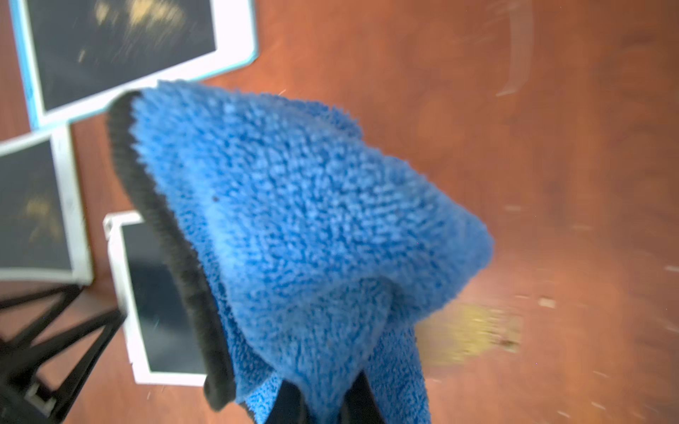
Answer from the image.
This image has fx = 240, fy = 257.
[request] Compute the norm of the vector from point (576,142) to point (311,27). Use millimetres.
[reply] 161 mm.
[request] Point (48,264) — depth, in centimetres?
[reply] 26.5 cm.
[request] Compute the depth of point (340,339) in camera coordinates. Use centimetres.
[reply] 6.5 cm.
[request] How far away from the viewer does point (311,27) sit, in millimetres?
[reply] 154 mm.
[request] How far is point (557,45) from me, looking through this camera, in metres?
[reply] 0.118 m.
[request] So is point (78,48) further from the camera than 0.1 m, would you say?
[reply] Yep.
